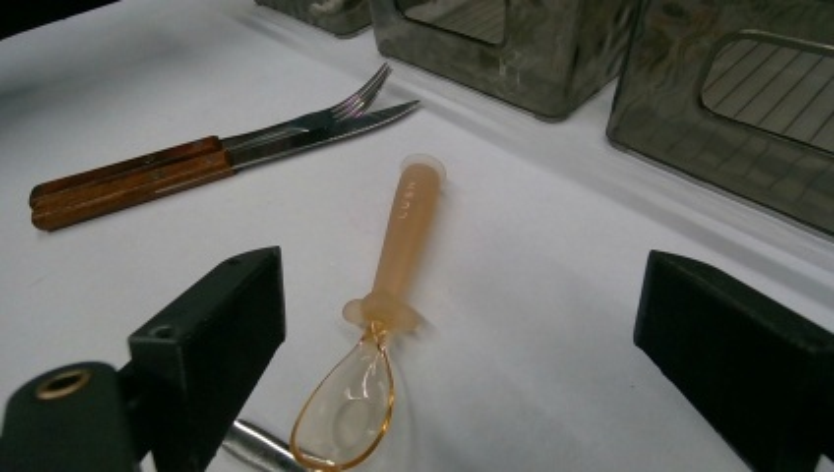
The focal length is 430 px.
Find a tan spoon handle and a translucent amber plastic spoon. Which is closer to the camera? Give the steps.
Tan spoon handle: at (423, 174), depth ~ 18.4 cm
Translucent amber plastic spoon: at (343, 421), depth ~ 13.2 cm
Comparison: 13.2 < 18.4
Closer to the camera: translucent amber plastic spoon
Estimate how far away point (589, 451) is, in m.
0.12
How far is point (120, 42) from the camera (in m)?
0.38
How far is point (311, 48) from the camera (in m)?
0.32
